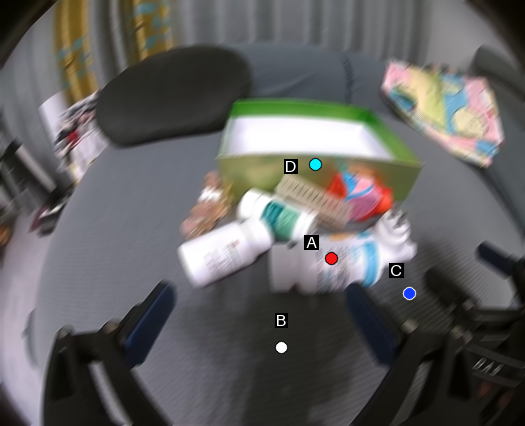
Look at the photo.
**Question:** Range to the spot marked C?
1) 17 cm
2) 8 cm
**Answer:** 1

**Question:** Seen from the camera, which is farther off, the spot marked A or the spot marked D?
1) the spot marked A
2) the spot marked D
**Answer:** 2

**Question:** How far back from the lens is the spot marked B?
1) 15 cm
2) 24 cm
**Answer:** 1

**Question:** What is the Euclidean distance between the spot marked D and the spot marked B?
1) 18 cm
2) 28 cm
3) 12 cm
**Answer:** 1

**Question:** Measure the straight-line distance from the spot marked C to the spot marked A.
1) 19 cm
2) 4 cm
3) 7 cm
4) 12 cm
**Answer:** 4

